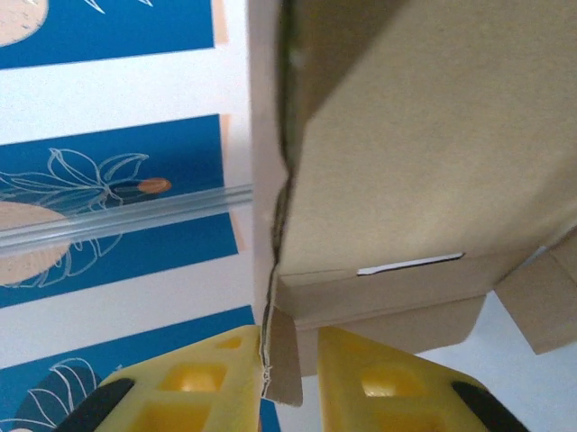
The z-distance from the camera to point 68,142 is 20 inches.
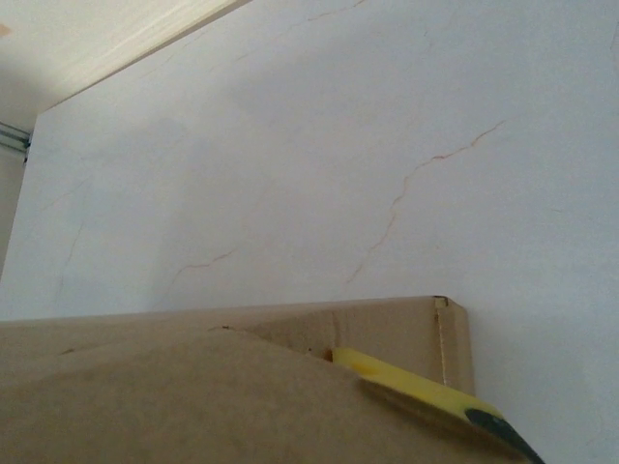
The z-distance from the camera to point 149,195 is 17 inches.
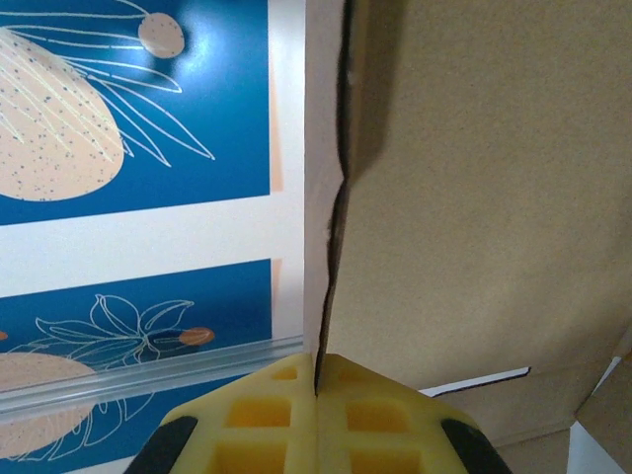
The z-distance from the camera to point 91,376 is 27 inches.
